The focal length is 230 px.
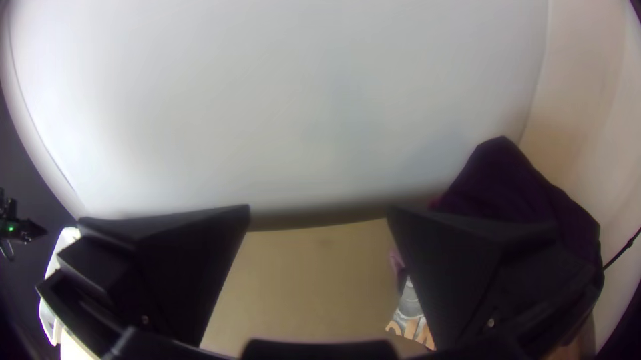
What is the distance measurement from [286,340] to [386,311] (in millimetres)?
179

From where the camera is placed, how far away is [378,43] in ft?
1.134

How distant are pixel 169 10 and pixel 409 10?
41.5 centimetres

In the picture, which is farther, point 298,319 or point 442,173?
point 442,173

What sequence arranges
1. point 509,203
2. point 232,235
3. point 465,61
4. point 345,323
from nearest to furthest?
1. point 232,235
2. point 509,203
3. point 345,323
4. point 465,61

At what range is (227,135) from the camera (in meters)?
0.452

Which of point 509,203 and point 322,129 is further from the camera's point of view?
point 322,129

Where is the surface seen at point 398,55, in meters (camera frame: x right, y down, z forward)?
(0.134, -0.170, 0.358)

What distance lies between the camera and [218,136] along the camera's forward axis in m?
0.452

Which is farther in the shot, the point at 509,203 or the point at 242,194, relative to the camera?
the point at 242,194

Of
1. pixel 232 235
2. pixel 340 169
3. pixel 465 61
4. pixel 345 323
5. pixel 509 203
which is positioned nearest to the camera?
pixel 232 235

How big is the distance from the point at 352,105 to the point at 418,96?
5.34 inches

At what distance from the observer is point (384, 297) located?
0.333m

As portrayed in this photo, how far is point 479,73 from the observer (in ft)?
1.235

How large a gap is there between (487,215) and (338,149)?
1.077 ft

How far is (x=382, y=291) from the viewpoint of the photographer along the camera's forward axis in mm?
342

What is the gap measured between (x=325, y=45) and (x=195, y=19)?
0.767 feet

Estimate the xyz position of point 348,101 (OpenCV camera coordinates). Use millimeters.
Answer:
(51, -95, 416)

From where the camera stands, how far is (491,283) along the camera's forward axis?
4.0cm

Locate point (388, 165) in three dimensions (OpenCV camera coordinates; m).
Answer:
(0.155, 0.028, 0.518)

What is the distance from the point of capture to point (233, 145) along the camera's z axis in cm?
46.9

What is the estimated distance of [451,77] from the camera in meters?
0.385

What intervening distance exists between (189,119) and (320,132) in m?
0.279
